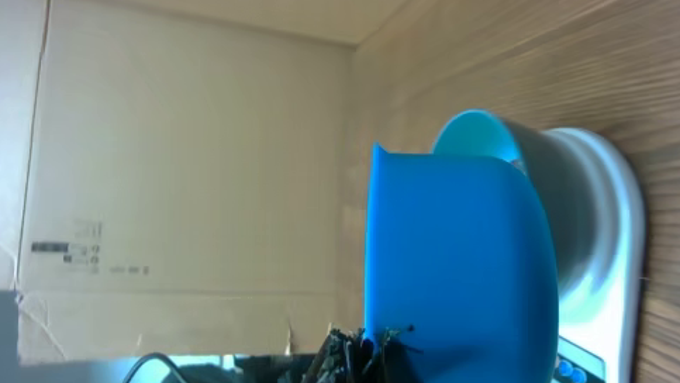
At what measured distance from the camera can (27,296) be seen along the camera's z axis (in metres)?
1.07

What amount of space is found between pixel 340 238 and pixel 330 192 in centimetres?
12.0

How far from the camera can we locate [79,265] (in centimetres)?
108.2

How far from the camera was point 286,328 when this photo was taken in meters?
1.17

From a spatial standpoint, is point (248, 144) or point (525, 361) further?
point (248, 144)

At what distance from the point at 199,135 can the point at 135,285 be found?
0.38 m

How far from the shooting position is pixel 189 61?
105.8 centimetres

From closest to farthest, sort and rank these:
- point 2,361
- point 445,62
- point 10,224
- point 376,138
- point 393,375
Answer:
point 393,375 → point 445,62 → point 376,138 → point 10,224 → point 2,361

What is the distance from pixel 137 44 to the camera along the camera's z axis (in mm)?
1033

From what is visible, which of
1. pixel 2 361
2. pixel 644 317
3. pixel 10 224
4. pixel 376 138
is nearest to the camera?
pixel 644 317

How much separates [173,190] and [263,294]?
1.090 feet

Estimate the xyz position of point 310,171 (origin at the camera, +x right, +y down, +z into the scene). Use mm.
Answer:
(-71, -51, 1146)

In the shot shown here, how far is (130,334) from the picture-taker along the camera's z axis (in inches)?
44.09

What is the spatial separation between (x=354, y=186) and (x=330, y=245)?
214 mm

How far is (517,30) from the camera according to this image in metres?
0.45

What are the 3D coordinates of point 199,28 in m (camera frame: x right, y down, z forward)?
(-0.314, -0.366, 1.050)

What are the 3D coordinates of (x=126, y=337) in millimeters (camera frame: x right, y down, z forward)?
(-504, 345, 1119)

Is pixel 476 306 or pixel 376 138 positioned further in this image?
pixel 376 138

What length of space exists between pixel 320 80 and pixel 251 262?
1.567ft

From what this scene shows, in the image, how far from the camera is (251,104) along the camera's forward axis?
1101 millimetres

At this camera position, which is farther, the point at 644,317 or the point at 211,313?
the point at 211,313

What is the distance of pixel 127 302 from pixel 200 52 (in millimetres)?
605

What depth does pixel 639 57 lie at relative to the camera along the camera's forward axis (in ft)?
1.00
